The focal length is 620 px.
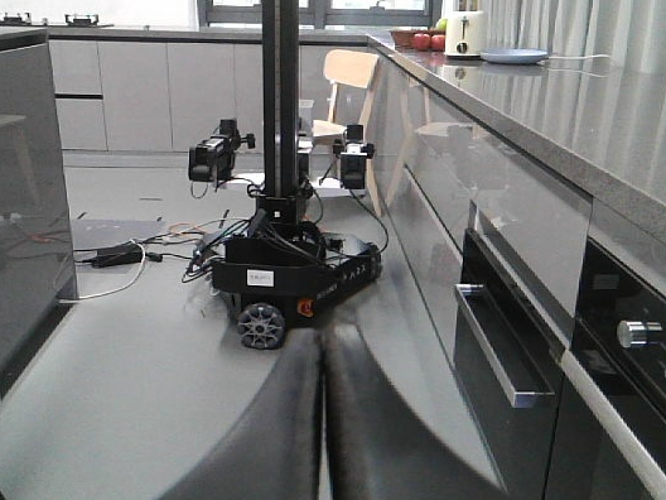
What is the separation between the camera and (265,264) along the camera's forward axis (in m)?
2.080

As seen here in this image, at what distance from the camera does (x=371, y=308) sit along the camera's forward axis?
227.0cm

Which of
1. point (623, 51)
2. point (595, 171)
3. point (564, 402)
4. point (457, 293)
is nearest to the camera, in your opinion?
point (595, 171)

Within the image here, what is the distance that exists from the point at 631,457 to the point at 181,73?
376.9 centimetres

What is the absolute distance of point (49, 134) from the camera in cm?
195.9

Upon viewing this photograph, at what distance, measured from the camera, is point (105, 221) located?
10.029 ft

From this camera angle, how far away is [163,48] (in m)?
3.914

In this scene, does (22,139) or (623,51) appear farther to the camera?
(623,51)

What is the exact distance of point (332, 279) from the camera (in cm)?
216.1

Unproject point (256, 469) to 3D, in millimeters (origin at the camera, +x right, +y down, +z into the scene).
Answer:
(-9, 25, 73)

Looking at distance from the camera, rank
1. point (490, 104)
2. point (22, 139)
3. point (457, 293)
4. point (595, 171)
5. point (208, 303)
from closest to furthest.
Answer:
point (595, 171) → point (490, 104) → point (457, 293) → point (22, 139) → point (208, 303)

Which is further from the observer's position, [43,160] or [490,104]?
[43,160]

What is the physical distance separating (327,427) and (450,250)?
165.8cm

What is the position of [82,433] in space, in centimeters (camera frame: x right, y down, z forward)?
(-62.5, 45.6, 158.7)

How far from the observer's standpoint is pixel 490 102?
129.7cm

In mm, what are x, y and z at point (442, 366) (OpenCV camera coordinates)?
(323, 345, 1886)

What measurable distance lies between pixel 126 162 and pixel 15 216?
2.500 meters

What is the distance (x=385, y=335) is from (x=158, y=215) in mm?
1597

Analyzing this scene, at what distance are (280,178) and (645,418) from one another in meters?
1.569

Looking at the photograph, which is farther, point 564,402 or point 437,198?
point 437,198

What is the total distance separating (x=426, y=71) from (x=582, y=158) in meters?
1.108

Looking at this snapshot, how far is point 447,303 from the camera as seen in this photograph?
71.95 inches

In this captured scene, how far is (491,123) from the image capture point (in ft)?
4.113
